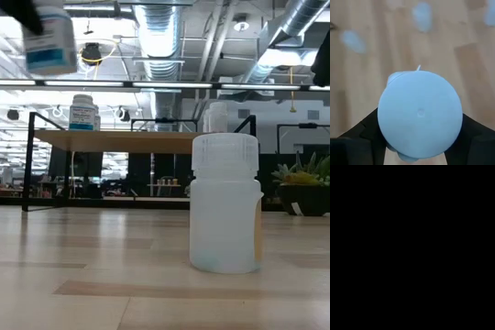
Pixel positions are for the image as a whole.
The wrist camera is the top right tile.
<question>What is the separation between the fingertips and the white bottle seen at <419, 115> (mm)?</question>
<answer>Around 42 mm</answer>
